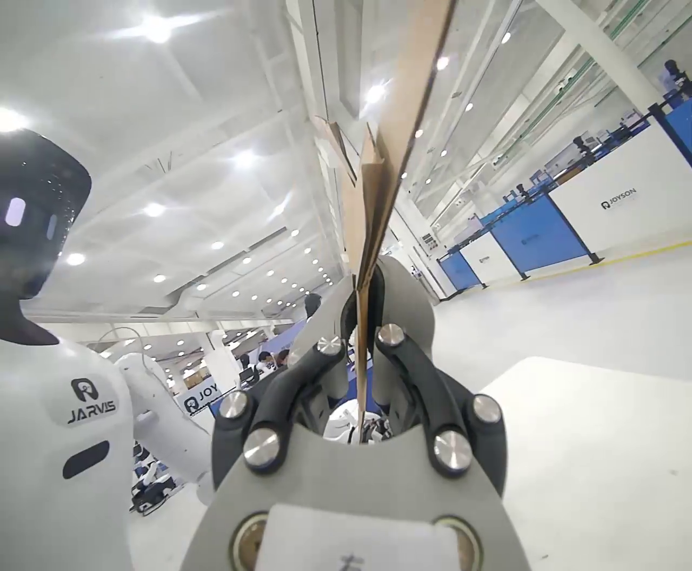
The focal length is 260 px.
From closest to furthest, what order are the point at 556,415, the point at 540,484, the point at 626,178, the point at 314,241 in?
the point at 540,484, the point at 556,415, the point at 626,178, the point at 314,241

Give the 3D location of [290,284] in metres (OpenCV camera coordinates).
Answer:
(-1.954, 0.283, 7.421)

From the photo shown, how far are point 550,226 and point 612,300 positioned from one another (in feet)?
5.413

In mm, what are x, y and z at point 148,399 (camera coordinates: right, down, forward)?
(-418, 247, 472)

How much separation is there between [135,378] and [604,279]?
390.4cm

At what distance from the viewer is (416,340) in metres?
0.097

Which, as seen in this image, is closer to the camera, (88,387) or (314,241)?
(88,387)

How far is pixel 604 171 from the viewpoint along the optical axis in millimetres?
2693

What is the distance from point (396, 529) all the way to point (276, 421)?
0.114 ft

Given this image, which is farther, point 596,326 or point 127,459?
point 596,326

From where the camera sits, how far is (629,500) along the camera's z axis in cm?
31.2

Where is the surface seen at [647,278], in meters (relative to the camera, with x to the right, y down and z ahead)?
(2.577, 0.041, 2.241)

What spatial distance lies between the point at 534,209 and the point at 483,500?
14.815 feet

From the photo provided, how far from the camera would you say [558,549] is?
311 millimetres

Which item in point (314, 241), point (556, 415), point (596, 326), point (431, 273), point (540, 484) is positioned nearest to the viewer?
point (540, 484)

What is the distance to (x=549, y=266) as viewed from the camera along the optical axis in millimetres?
4333

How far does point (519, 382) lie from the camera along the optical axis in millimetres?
739

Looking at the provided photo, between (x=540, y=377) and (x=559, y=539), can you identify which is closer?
(x=559, y=539)

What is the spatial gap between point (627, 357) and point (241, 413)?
7.659 ft

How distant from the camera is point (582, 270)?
342.9cm

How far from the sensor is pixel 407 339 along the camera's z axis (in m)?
0.087

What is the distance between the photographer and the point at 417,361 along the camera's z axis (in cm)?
8.0

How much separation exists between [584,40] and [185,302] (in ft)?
27.479
